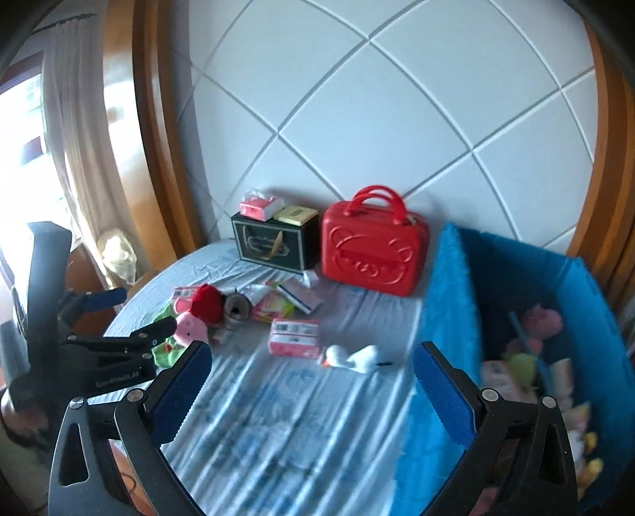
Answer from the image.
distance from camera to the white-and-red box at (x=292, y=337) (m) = 0.54
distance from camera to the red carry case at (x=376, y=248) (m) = 0.62
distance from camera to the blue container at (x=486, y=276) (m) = 0.46
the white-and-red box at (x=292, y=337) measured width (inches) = 4
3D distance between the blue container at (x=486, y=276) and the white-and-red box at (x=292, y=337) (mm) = 472
